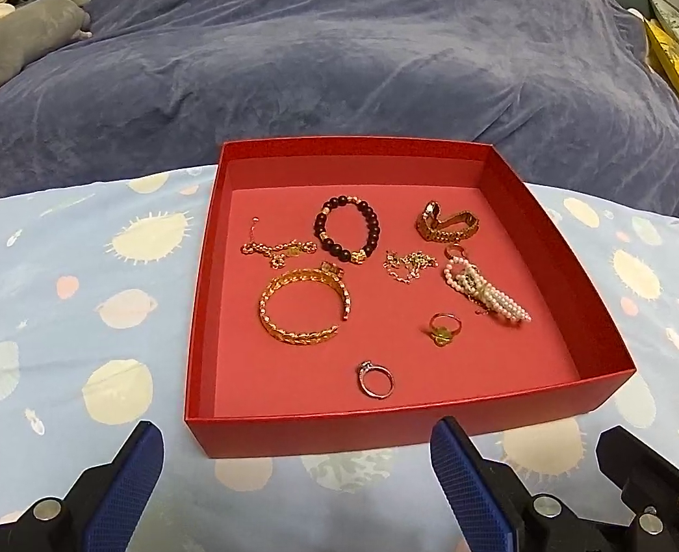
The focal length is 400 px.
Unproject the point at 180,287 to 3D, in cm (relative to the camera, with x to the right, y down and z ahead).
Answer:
(-10.8, 0.7, 26.2)

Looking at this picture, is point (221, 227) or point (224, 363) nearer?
point (224, 363)

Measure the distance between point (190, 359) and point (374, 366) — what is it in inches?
4.19

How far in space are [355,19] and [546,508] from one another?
1056 mm

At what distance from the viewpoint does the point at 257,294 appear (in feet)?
0.861

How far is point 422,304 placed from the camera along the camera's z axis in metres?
0.268

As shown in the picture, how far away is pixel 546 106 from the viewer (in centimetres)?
74.2

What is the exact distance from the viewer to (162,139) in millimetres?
725

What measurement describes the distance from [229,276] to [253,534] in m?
0.171

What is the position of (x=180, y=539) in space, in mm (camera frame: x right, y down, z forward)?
(-74, 125, 151)

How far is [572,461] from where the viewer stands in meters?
0.194

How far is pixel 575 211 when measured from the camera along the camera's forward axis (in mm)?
380

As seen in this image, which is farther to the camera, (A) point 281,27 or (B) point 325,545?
(A) point 281,27

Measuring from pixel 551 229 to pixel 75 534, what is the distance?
309 millimetres

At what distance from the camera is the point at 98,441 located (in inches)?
7.02

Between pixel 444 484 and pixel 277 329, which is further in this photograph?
pixel 277 329

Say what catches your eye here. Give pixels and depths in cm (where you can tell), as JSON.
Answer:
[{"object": "red tray", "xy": [550, 248], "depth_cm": 26.8}, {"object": "planet-print tablecloth", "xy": [35, 339], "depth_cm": 21.6}, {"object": "dark bead bracelet", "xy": [347, 228]}]

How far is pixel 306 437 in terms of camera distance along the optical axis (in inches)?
6.73
